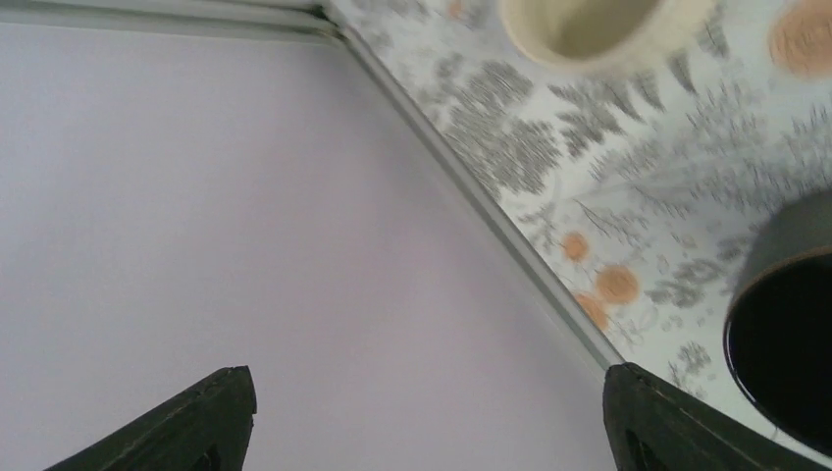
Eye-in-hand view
(1) How far to the side of the end effector does the cream mug near (589, 29) lie?
1: right 10cm
2: left 10cm
Solution: 1
(2) How far forward of the tool tip is the cream mug near (589, 29), along the tool axis?
1: 23cm
2: 95cm
3: 46cm
4: 193cm
Solution: 1
